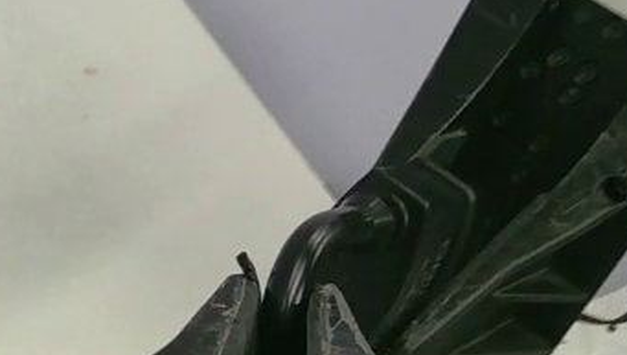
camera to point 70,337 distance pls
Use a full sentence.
In camera coordinates, point 70,337 has a depth of 60.2 cm.
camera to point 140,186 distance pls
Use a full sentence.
In camera coordinates, point 140,186 has a depth of 71.9 cm.
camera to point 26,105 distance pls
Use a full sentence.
In camera coordinates, point 26,105 has a depth of 67.4 cm.
